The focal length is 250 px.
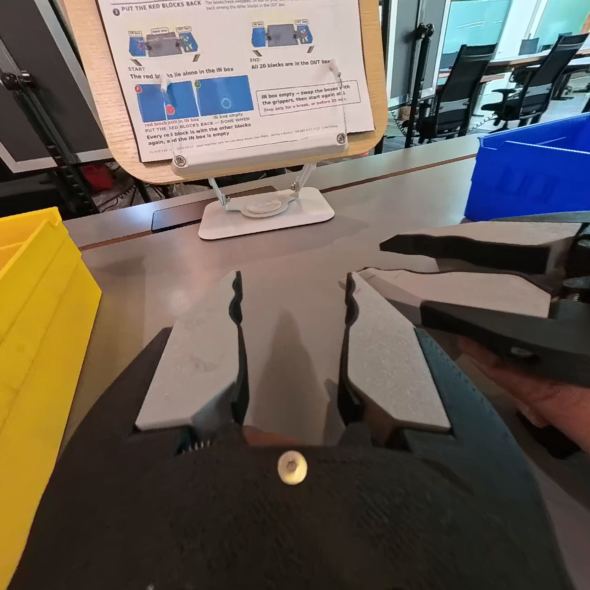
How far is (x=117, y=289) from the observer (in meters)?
0.312

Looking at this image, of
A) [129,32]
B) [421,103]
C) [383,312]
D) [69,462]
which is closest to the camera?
[69,462]

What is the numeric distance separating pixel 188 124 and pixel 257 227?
0.155 m

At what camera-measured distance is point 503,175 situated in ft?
0.970

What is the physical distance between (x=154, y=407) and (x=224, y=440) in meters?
0.022

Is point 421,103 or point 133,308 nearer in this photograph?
point 133,308

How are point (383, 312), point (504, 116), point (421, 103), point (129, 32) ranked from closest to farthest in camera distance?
1. point (383, 312)
2. point (129, 32)
3. point (421, 103)
4. point (504, 116)

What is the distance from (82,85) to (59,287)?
1.937ft

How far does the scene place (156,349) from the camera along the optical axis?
81mm

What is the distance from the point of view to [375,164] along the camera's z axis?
24.09 inches

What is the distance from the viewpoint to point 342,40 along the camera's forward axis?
296 millimetres

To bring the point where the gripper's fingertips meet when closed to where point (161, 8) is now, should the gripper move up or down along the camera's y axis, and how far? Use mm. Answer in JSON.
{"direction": "up", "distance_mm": 290}

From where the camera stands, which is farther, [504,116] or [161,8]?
[504,116]

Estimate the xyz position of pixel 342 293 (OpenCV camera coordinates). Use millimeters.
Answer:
(51, -1, 268)

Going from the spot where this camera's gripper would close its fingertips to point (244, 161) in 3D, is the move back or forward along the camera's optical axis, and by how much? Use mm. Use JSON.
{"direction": "forward", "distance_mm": 136}

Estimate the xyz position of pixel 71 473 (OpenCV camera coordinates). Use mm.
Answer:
(-47, 37, 52)

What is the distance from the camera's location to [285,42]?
0.940 ft

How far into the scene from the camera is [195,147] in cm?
28.7

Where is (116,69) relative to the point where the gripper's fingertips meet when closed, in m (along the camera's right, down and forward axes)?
(-0.191, -0.228, 0.113)

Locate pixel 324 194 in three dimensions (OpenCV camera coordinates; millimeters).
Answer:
(58, -200, 491)

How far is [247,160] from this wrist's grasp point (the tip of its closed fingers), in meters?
0.205

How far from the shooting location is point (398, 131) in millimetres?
4260

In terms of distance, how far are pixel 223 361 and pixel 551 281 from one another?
15.9cm

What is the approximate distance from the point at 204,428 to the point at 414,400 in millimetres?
56

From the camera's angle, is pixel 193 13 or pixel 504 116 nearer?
pixel 193 13

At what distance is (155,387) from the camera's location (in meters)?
0.070

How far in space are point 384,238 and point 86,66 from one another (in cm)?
39.2
